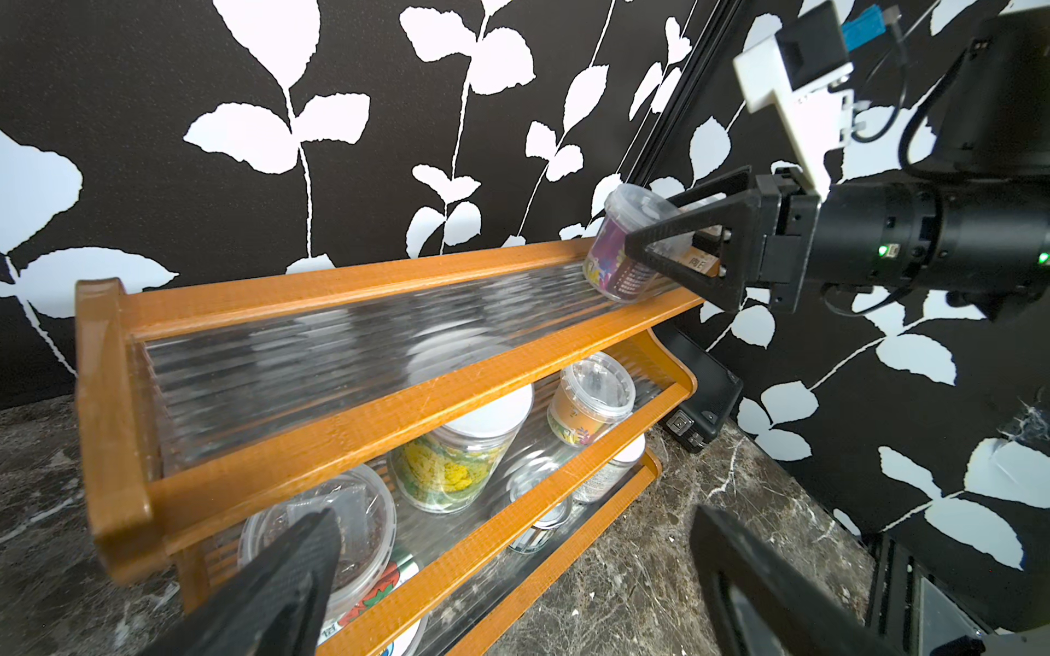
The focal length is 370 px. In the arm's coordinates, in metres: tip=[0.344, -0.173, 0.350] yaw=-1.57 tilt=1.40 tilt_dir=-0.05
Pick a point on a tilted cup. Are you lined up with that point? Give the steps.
Tilted cup: at (610, 255)
Spot straight below the gripper: (469, 600)
Error right in the picture ≈ 0.081 m
Error up in the picture ≈ 0.209 m
Picture right, in the arm's axes = (cos(yaw), sin(yaw)) = (cos(-1.57), sin(-1.57)) = (0.001, -1.000)
Picture up, in the arm's axes = (-sin(yaw), cos(yaw)) = (1.000, 0.001)
Move = error right × picture right + error up × picture up = 0.081 × (0.001, -1.000) + 0.209 × (1.000, 0.001) = (0.209, -0.081) m
Target = tip + move = (0.344, -0.173) + (0.209, -0.081) = (0.553, -0.254) m
Distance to move = √(0.209² + (-0.081)²) = 0.224 m
Lined up (within 0.02 m)? 0.224 ≥ 0.02, so no
